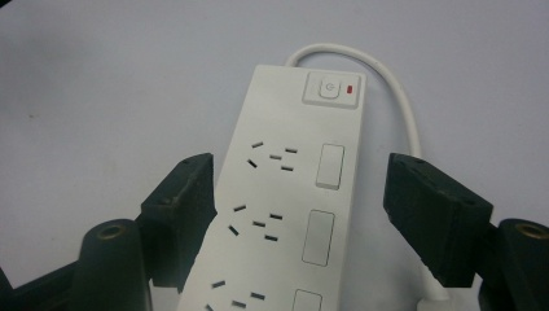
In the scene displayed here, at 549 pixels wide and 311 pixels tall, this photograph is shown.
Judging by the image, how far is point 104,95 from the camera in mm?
264

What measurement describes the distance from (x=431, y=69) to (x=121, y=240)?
0.796 ft

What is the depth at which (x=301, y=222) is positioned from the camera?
16.3 cm

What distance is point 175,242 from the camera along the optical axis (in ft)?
0.22

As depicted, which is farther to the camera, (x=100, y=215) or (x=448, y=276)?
(x=100, y=215)

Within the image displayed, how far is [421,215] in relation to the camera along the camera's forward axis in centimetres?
8.2

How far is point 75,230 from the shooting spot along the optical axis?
209 mm

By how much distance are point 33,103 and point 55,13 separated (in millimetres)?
133

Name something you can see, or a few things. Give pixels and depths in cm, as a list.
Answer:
- switch (330,90): 19.6 cm

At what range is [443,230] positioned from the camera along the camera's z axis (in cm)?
7.3

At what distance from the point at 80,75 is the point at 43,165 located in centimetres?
9.8

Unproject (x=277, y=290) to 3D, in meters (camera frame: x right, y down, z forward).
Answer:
(0.002, 0.072, 0.149)

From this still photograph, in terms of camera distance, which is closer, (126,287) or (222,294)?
(126,287)

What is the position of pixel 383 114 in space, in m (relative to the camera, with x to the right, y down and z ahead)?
(0.083, -0.030, 0.212)

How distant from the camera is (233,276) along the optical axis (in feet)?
0.51

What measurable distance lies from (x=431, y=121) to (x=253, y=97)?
131 millimetres

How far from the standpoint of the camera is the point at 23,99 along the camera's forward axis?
0.913 ft

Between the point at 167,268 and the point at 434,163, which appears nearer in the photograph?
the point at 167,268
